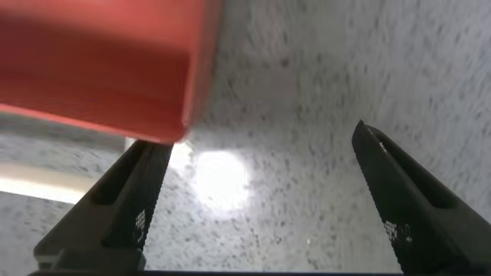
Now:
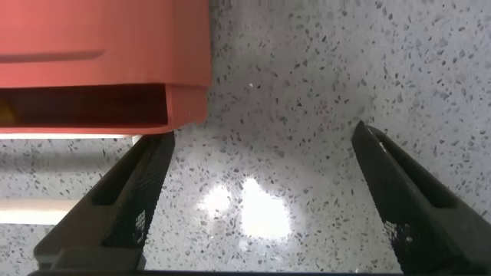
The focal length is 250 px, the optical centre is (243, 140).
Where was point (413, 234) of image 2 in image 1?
on the gripper
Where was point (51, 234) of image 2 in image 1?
on the gripper
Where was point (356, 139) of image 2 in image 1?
on the gripper
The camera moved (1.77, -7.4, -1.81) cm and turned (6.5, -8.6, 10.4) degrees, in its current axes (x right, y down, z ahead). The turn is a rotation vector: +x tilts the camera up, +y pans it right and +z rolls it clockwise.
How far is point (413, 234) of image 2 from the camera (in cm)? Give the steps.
Same point in image 1: it moves with the camera, so can't triangulate
Depth by eye ≈ 7.9 cm
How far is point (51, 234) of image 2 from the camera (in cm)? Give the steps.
Same point in image 1: it moves with the camera, so can't triangulate
Depth by eye ≈ 6.7 cm
